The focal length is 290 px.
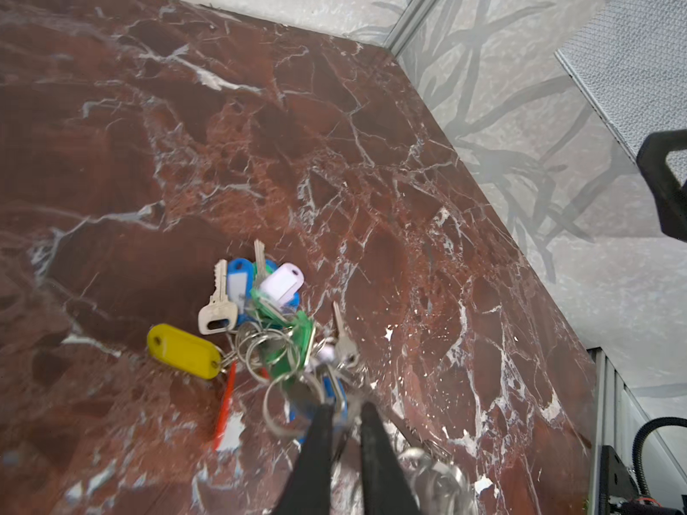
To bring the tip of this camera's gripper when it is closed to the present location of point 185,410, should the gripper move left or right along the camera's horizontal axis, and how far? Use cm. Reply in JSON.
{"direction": "left", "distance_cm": 9.4}

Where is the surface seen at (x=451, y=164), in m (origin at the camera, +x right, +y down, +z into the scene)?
(0.203, -0.163, 0.538)

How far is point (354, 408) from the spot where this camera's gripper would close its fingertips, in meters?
0.012

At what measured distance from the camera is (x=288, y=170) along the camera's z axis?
298 millimetres

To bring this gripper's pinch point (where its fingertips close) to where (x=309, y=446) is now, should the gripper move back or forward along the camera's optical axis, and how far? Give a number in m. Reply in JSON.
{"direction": "back", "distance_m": 0.020}

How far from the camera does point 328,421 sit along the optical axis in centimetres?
8.4

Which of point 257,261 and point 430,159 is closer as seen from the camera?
point 257,261

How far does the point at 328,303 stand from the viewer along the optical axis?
0.260m

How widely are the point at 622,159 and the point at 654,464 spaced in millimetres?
487

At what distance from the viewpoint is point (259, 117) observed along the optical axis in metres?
0.304

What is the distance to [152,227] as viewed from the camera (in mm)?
204

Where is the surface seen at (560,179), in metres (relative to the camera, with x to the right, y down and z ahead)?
(0.404, -0.136, 0.532)

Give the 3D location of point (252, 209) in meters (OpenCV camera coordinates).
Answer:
(-0.080, -0.040, 0.255)

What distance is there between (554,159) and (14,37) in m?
0.699

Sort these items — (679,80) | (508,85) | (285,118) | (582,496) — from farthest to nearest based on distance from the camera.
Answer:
(508,85) → (679,80) → (582,496) → (285,118)

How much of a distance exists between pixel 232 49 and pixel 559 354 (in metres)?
0.618

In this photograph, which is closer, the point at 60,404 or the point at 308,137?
the point at 60,404

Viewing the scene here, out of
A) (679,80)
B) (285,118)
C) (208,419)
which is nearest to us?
(208,419)

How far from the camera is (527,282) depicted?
1.679 feet

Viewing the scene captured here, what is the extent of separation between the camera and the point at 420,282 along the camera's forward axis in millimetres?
345

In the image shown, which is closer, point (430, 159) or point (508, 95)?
point (430, 159)

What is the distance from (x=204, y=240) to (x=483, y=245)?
42.4 cm

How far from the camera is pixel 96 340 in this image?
0.537 ft

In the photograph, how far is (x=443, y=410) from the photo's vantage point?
0.285 meters

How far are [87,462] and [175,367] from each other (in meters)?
0.052

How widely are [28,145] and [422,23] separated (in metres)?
0.672

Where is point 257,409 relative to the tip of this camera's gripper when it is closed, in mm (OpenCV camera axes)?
(-58, 45, 100)
